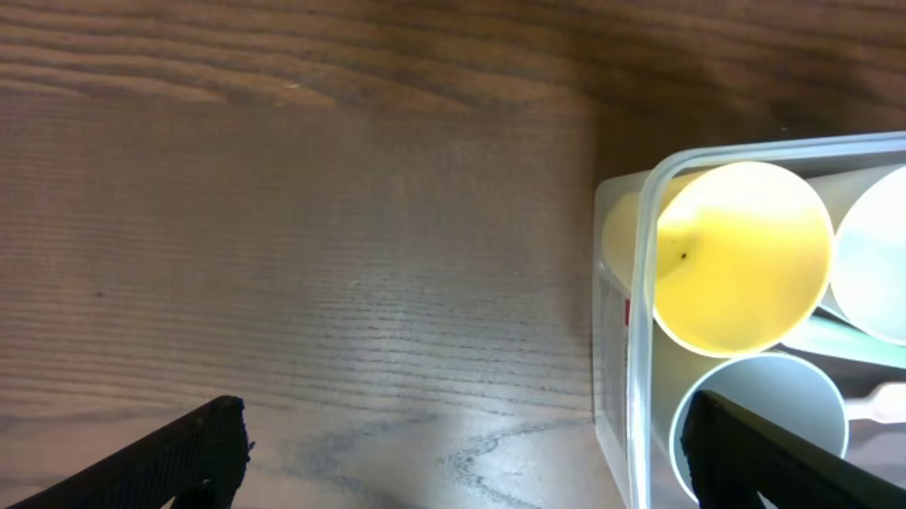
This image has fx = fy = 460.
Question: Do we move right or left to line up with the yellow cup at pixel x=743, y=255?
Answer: right

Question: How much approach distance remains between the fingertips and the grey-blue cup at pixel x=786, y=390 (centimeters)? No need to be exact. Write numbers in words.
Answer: nine centimetres

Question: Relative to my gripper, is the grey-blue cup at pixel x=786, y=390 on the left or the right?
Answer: right

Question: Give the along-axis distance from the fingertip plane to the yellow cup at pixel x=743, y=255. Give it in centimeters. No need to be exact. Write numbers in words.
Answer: twelve centimetres

